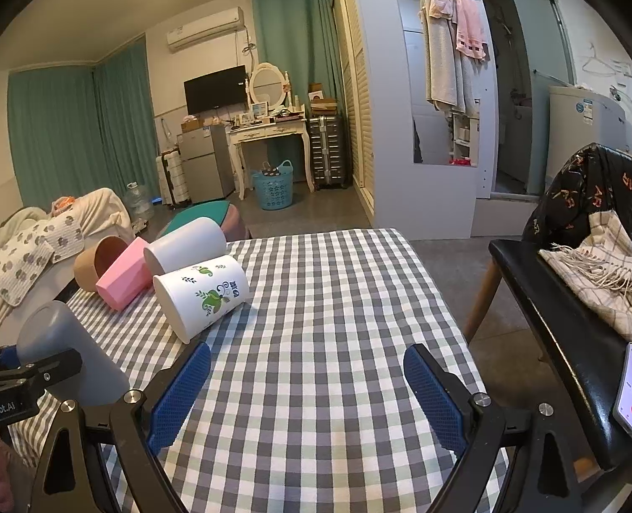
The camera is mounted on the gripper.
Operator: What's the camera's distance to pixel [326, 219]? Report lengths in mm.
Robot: 1787 mm, roughly.
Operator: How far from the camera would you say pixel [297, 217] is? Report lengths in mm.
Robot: Maybe 1859 mm.
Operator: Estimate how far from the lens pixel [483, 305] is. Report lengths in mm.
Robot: Approximately 490 mm.
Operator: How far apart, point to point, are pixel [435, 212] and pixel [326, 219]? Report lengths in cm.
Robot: The distance is about 75.8 cm.
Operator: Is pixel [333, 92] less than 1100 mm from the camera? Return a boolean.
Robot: False
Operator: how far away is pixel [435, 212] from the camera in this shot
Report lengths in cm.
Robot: 130.8 cm from the camera.
